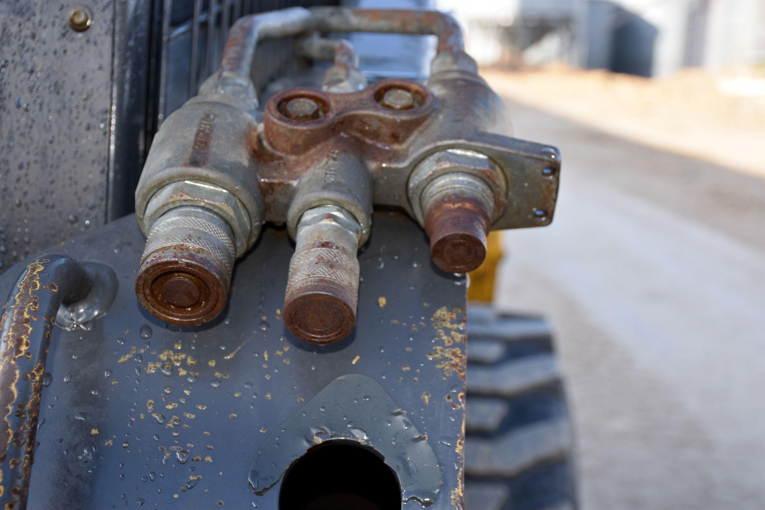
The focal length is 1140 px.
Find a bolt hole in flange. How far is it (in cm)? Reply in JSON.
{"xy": [399, 96], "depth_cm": 55.8}
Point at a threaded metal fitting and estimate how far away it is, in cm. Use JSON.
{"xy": [324, 276], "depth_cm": 48.1}
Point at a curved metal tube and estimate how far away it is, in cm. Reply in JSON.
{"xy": [260, 32], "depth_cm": 63.6}
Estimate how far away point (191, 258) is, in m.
0.479
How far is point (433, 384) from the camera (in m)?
0.514
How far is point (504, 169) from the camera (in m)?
0.546
